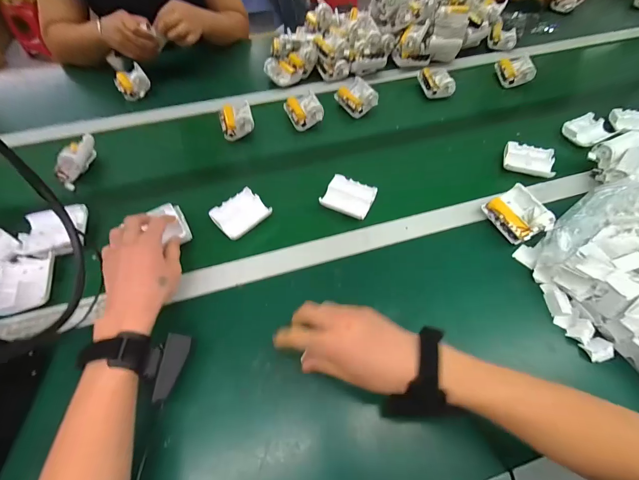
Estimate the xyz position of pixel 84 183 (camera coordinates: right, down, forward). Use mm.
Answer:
(-435, -105, 560)

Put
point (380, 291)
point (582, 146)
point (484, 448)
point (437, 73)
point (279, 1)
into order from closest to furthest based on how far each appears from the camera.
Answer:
point (484, 448)
point (380, 291)
point (582, 146)
point (437, 73)
point (279, 1)

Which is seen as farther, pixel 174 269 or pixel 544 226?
pixel 544 226

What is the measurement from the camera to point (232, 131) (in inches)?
23.90

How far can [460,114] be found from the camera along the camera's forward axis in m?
0.651

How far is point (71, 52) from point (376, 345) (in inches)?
39.72

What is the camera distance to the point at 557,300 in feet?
1.319

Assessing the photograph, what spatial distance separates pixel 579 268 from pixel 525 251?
0.074m

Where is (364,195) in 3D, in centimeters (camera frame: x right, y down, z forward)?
(7.5, -7.5, 50.6)

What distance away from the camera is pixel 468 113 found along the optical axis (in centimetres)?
65.1

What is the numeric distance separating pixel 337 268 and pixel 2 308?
17.79 inches

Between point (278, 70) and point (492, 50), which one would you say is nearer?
point (278, 70)

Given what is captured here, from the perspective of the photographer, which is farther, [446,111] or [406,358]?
[446,111]

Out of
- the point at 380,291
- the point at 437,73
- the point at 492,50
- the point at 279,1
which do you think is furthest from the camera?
the point at 279,1

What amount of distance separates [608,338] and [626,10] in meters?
1.205

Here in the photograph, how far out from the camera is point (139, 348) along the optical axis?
1.014ft

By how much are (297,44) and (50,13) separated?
57.7 cm

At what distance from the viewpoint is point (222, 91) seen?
952 millimetres

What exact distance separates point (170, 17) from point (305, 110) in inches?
14.07

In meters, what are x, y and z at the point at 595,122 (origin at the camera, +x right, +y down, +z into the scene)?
(0.551, -0.234, 0.603)

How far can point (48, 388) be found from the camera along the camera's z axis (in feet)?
1.196

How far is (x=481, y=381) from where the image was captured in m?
0.289

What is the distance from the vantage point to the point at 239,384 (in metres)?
0.366
